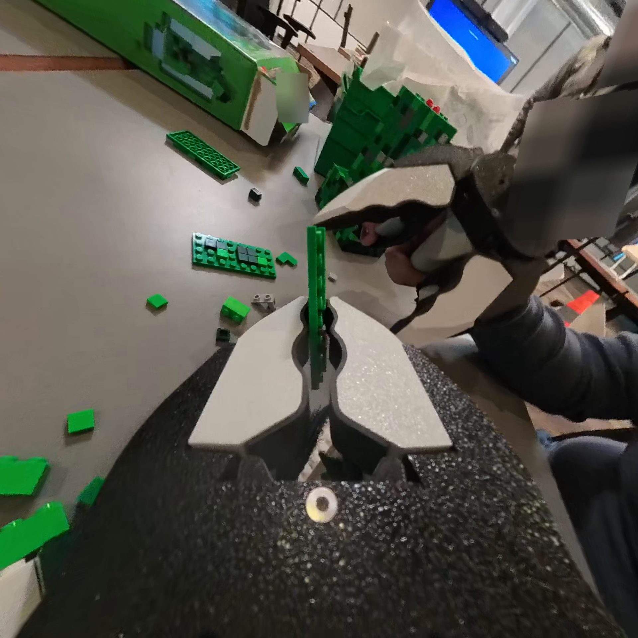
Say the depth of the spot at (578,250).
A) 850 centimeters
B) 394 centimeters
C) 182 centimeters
C
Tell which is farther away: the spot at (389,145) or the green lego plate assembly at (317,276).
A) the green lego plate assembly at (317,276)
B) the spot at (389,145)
B
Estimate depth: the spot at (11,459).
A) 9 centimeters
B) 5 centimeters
A
